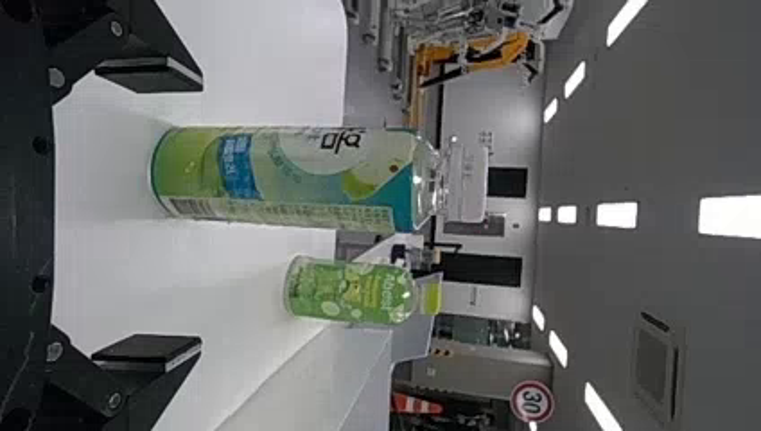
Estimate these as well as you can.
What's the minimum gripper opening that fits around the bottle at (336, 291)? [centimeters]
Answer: 5.4
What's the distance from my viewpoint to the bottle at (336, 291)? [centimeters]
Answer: 38.0
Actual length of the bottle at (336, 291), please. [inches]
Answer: 6.1
